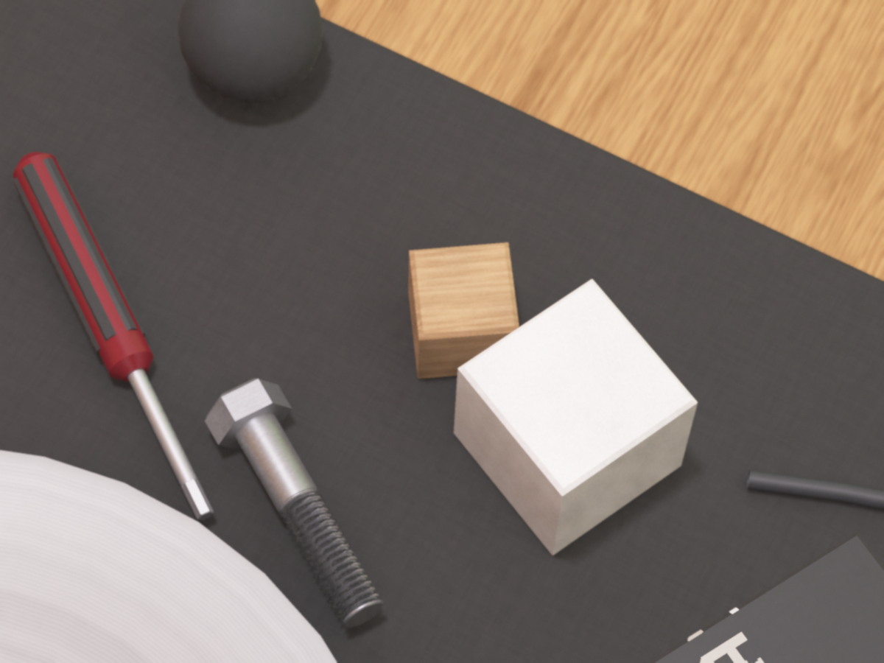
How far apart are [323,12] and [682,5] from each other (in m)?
0.223

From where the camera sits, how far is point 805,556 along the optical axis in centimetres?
69.4

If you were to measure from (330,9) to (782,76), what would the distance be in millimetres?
282

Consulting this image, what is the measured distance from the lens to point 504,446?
0.673 meters

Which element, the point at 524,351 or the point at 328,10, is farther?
the point at 328,10

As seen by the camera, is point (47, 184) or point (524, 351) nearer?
point (524, 351)

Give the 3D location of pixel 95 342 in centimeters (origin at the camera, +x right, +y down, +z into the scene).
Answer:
(-9.2, 0.3, 70.6)

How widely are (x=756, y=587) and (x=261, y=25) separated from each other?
199 mm

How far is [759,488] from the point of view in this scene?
27.50 inches

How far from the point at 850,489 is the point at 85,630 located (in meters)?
0.201

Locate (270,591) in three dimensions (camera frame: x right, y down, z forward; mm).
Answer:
(-43, 65, 665)

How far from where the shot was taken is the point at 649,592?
68.9cm

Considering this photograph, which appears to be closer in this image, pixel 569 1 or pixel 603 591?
pixel 603 591

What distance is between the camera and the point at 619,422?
662 mm

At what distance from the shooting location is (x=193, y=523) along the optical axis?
0.672m

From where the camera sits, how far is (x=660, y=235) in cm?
73.4

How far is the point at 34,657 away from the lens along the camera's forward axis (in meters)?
0.671
